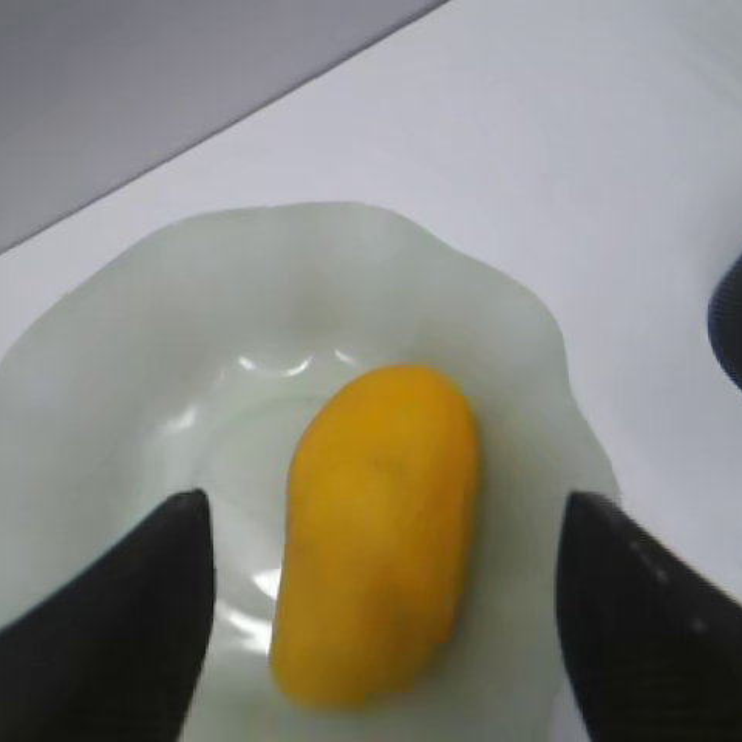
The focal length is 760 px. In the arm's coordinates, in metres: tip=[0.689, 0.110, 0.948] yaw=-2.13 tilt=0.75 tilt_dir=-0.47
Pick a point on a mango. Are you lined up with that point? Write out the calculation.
Mango: at (379, 524)
Going straight down, the gripper lands at: (405, 604)
Gap right in the image ≈ -0.008 m
Gap up in the image ≈ 0.024 m
Image right, in the arm's axes = (cos(yaw), sin(yaw)) = (cos(-2.13), sin(-2.13)) = (-0.531, -0.848)
Image up, in the arm's axes = (-sin(yaw), cos(yaw)) = (0.848, -0.531)
Move = gap right * image right + gap up * image up = -0.008 * (-0.531, -0.848) + 0.024 * (0.848, -0.531) = (0.025, -0.006) m
Target = tip + move = (0.689, 0.110) + (0.025, -0.006) = (0.714, 0.104) m
Distance to move = sqrt(0.025^2 + (-0.006)^2) = 0.026 m
Lined up (within 0.02 m)? 0.026 >= 0.02, so no
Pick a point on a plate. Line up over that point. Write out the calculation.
Plate: at (102, 354)
Going straight down, the gripper lands at: (405, 604)
Gap right in the image ≈ -0.111 m
Gap up in the image ≈ 0.087 m
Image right, in the arm's axes = (cos(yaw), sin(yaw)) = (cos(-2.13), sin(-2.13)) = (-0.531, -0.848)
Image up, in the arm's axes = (-sin(yaw), cos(yaw)) = (0.848, -0.531)
Move = gap right * image right + gap up * image up = -0.111 * (-0.531, -0.848) + 0.087 * (0.848, -0.531) = (0.133, 0.048) m
Target = tip + move = (0.689, 0.110) + (0.133, 0.048) = (0.822, 0.158) m
Distance to move = sqrt(0.133^2 + 0.048^2) = 0.141 m
Lined up to begin with (within 0.02 m)? 0.141 >= 0.02, so no
